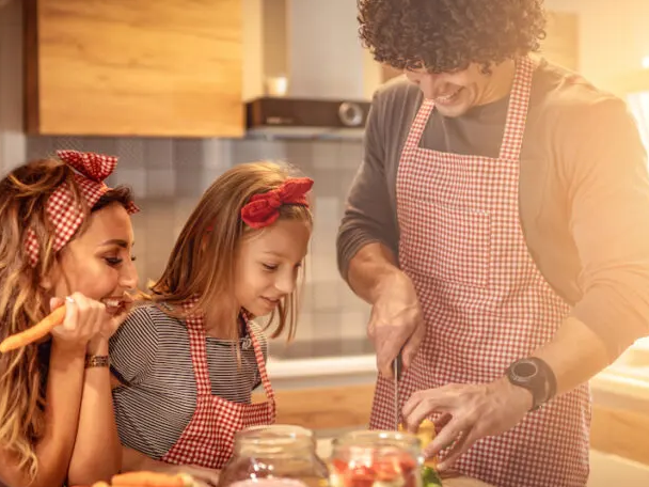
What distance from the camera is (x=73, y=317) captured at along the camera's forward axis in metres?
1.40

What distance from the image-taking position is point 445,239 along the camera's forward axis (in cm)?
183

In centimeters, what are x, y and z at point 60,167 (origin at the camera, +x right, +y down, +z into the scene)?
(-42, -12, 157)

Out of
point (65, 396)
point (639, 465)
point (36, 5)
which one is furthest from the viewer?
point (36, 5)

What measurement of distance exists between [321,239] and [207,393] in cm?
214

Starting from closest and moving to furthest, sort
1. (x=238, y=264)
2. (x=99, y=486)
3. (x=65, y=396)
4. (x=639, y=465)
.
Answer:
1. (x=99, y=486)
2. (x=65, y=396)
3. (x=238, y=264)
4. (x=639, y=465)

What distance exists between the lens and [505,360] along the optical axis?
1.75m

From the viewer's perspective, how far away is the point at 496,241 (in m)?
1.76

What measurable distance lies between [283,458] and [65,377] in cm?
57

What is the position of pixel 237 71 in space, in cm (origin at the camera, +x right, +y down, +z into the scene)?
(-29, -57, 330)

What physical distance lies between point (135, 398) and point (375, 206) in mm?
615

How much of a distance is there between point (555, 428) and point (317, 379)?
1578 millimetres

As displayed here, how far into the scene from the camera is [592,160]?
1.66 meters

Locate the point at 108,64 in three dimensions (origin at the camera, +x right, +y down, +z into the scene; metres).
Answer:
(-0.68, -0.56, 3.10)

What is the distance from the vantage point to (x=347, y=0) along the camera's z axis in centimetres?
361

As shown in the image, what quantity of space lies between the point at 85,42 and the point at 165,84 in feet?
0.94

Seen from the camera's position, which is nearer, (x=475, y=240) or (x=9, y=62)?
(x=475, y=240)

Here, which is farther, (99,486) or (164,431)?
(164,431)

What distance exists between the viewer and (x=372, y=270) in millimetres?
1837

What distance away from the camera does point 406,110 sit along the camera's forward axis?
6.28 ft

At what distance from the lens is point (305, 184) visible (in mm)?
1703

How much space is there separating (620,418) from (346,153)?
1.70m

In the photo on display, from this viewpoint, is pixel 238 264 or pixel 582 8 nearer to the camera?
pixel 238 264
